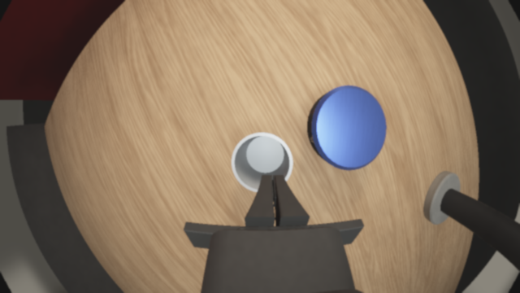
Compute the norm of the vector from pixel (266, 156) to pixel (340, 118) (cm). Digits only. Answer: 9
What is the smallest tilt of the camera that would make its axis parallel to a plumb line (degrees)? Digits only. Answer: 8
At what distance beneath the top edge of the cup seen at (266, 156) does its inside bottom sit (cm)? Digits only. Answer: 5
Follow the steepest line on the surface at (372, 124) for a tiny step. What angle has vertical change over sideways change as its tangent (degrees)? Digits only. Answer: 0
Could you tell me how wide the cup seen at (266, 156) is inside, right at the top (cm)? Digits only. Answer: 5
